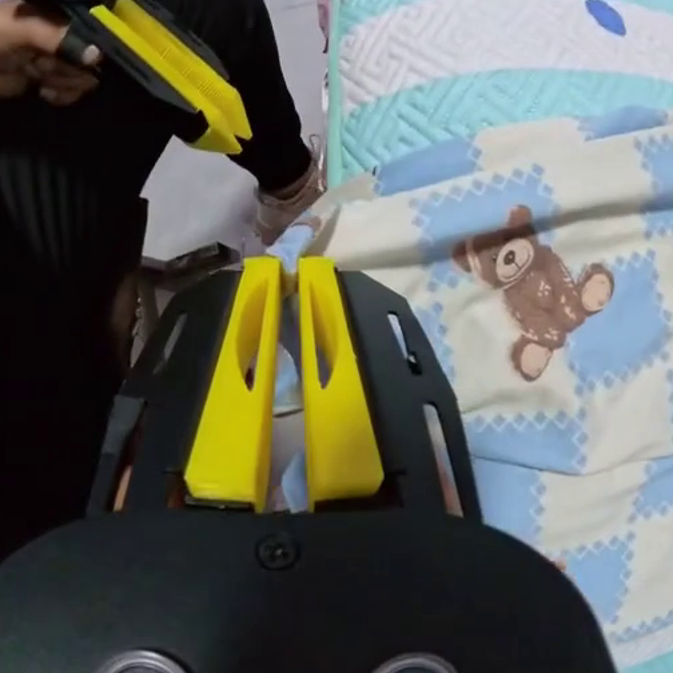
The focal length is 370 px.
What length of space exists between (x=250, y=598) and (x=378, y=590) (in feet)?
0.057

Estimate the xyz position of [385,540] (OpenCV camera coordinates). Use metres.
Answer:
(0.008, 0.031, 0.054)

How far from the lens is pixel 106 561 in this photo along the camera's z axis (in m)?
0.044

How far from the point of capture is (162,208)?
843mm

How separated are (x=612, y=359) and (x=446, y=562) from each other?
12.3cm

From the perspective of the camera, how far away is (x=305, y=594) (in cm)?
4.7

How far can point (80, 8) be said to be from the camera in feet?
0.320

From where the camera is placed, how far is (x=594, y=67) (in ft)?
0.416

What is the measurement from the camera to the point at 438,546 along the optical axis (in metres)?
0.053

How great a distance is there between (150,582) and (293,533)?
0.022 m

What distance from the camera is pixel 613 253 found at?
0.130 m

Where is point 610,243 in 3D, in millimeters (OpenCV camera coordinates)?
(113, -32, 129)

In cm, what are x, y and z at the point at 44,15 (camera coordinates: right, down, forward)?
(-13.2, -14.2, 9.4)

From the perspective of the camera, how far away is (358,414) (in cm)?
7.7

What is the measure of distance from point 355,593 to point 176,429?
0.044 m

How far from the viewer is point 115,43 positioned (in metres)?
0.112

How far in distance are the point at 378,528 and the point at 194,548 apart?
2.7 centimetres
